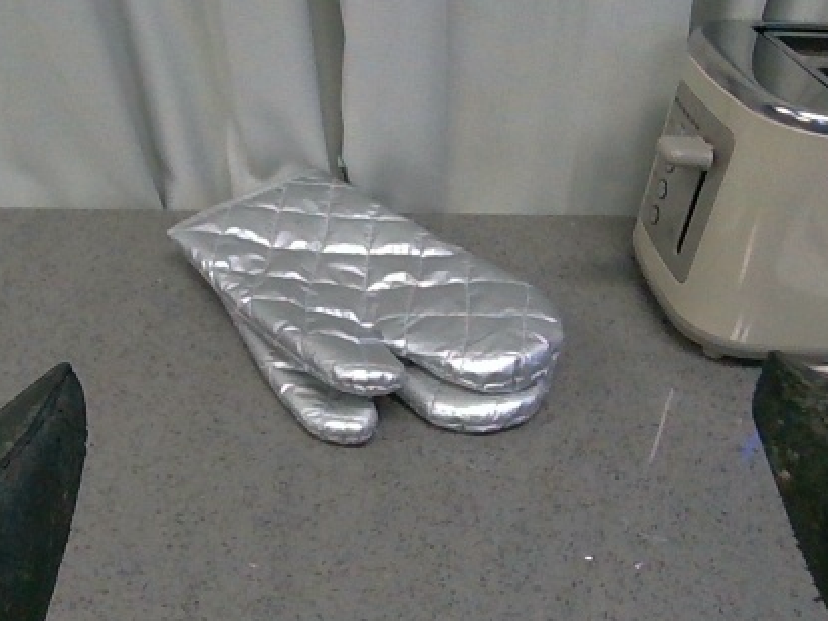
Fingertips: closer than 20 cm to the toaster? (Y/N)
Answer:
N
